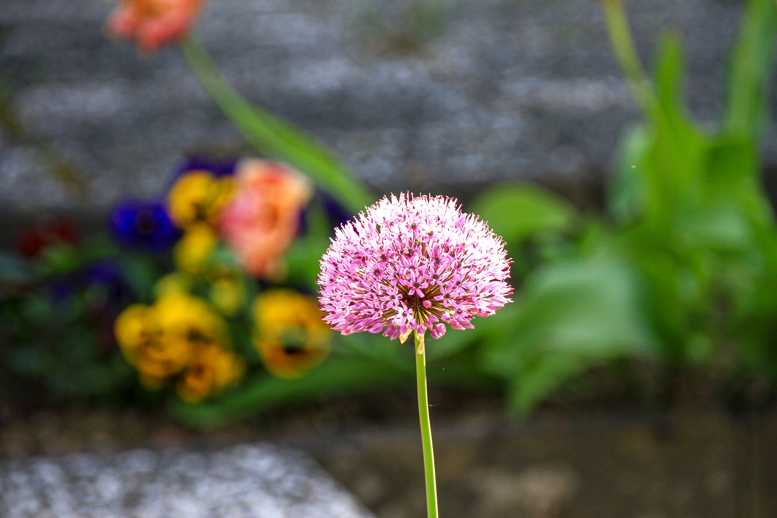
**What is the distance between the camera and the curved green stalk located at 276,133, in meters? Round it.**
Around 0.77 m.

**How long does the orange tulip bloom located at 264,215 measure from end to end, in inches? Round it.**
3 in end to end.

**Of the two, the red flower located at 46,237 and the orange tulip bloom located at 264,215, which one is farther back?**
The red flower is deeper.

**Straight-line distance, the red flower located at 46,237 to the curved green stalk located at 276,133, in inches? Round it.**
They're about 8 in apart.

